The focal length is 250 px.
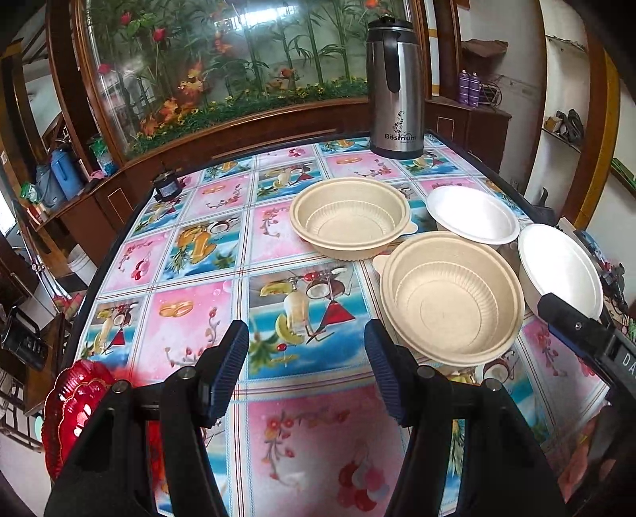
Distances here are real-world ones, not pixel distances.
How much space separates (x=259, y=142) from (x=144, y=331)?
3.703ft

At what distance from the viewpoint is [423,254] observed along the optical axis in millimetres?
237

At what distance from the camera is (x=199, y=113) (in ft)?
3.40

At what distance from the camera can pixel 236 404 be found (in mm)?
188

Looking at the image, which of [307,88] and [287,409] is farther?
[307,88]

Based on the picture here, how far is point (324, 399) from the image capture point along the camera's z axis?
0.18m

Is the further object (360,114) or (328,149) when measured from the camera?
(360,114)

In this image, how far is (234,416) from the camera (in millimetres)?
180

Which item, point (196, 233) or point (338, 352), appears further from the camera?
point (196, 233)

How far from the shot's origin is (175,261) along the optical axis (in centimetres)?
33.9

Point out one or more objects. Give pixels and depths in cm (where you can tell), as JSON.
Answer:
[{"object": "bench", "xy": [191, 318], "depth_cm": 26.2}, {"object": "wooden cabinet", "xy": [469, 131], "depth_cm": 103.0}, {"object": "wood-framed glass case", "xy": [223, 68]}, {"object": "steel thermos jug", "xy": [394, 86], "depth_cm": 33.6}]

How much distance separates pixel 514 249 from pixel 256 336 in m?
0.35

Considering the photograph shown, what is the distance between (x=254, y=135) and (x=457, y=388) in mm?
1286

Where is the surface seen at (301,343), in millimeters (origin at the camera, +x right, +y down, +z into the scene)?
(-4, 79, 225)

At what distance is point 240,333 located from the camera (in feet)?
0.35

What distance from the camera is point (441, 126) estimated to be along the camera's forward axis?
3.636 feet

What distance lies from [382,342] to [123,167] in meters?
1.56

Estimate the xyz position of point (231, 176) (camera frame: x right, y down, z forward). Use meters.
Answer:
(-0.166, -0.189, 0.512)
